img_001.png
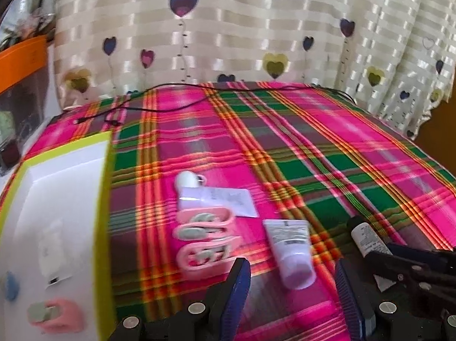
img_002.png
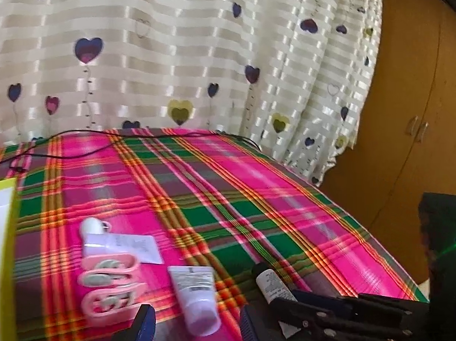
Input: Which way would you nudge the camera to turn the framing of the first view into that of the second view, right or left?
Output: Right.
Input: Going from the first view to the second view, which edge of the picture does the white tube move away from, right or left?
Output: Right.
